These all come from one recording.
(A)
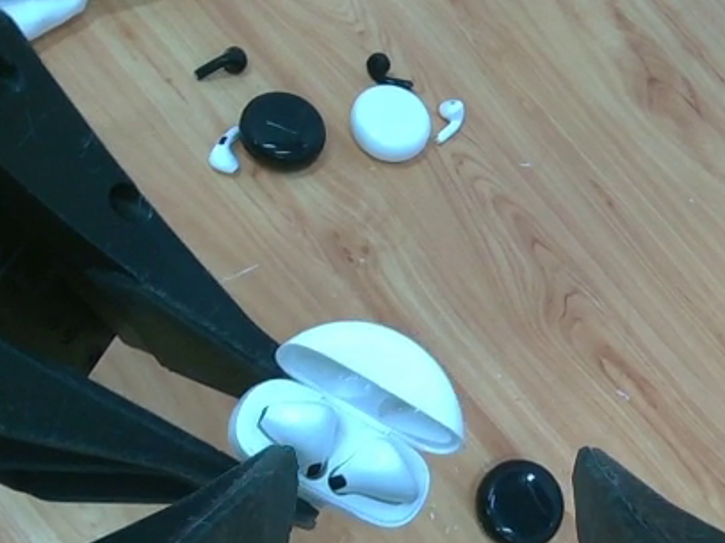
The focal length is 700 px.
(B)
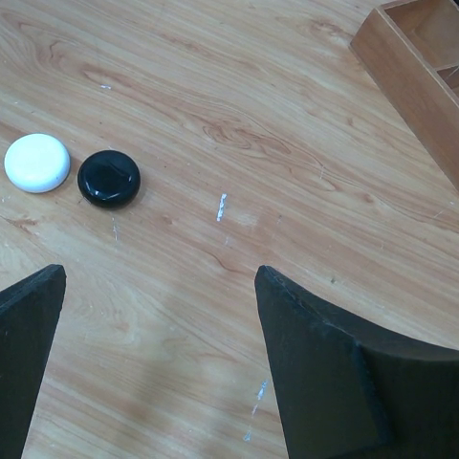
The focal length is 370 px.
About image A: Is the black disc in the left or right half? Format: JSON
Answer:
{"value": "right"}
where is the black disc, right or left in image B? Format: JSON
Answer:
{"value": "left"}
